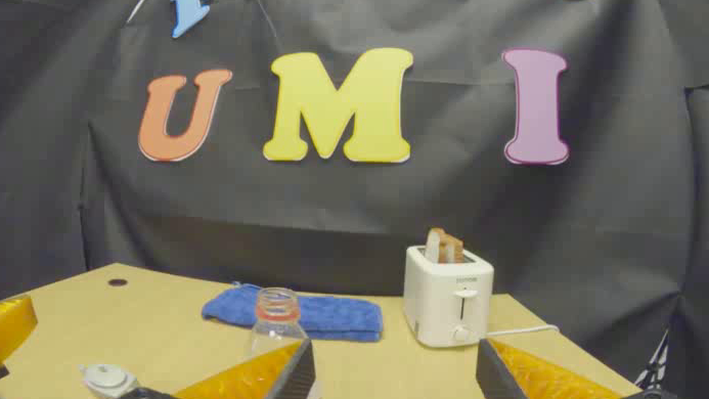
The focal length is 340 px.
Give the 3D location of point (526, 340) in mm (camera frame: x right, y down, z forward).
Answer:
(317, 308, 511)

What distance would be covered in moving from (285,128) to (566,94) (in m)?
0.639

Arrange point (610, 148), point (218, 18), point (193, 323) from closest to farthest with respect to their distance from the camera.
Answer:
point (193, 323), point (610, 148), point (218, 18)

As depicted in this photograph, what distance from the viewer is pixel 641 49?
485 mm

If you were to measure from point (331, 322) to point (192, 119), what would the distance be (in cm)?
60.8

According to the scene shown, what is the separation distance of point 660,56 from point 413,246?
2.762 ft

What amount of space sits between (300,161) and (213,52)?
40.8cm

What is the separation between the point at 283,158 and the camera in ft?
2.408

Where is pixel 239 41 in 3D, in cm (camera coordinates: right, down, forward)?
(-30.6, -44.9, 71.4)

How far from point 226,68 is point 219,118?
0.147 metres

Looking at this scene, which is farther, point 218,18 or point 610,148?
point 218,18

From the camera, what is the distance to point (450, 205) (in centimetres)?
68.1

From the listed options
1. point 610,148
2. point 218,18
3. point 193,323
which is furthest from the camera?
point 218,18

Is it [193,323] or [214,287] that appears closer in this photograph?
[193,323]

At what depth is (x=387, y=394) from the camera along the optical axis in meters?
0.355

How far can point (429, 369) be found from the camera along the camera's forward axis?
42.5 cm

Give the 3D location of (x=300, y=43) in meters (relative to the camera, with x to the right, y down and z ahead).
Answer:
(-0.144, -0.425, 0.712)

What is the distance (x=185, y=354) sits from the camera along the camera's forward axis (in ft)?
1.237

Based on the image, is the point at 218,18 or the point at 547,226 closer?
the point at 547,226

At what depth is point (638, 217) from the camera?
519 mm

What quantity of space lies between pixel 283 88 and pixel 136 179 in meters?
0.455

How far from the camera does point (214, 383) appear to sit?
0.314ft

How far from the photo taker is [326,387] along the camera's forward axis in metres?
0.358
